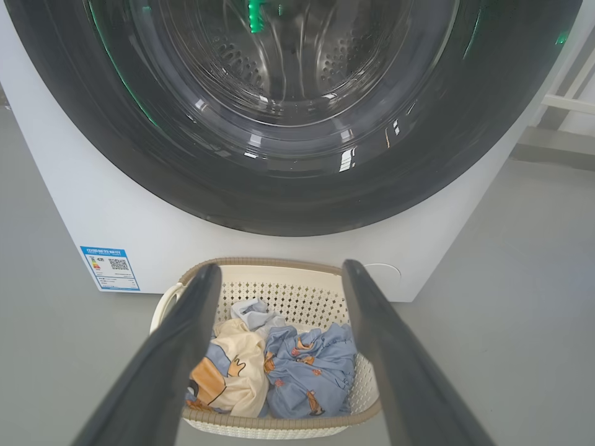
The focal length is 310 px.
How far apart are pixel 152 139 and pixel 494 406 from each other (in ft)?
2.031

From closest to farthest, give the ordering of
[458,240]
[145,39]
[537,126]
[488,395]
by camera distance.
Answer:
[145,39] < [488,395] < [458,240] < [537,126]

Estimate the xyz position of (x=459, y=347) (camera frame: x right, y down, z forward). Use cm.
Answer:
(29.0, 22.4, 55.4)

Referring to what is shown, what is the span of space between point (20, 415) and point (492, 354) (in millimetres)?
738

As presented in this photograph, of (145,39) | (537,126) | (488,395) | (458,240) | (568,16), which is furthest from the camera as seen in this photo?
(537,126)

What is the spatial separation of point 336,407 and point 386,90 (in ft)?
1.306

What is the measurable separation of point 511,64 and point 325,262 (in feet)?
1.120

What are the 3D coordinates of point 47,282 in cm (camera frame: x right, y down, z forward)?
(-45.4, 10.8, 53.4)

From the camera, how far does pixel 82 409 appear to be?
40.0cm

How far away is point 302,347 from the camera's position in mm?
445

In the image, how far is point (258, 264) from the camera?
47.1 cm

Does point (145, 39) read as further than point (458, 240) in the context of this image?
No

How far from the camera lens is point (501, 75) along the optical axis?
10.82 inches

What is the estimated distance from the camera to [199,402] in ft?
1.231

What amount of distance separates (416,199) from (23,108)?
17.26 inches

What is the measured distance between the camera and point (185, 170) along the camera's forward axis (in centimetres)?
33.6

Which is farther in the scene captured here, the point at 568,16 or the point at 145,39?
the point at 145,39

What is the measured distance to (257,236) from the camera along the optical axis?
449 mm

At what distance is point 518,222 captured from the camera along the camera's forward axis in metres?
0.895

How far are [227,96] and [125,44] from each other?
110 mm

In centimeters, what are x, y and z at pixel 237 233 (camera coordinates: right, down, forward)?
(-8.8, 1.7, 44.2)

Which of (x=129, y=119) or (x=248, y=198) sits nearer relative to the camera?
(x=129, y=119)

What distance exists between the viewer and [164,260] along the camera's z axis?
46.8 cm
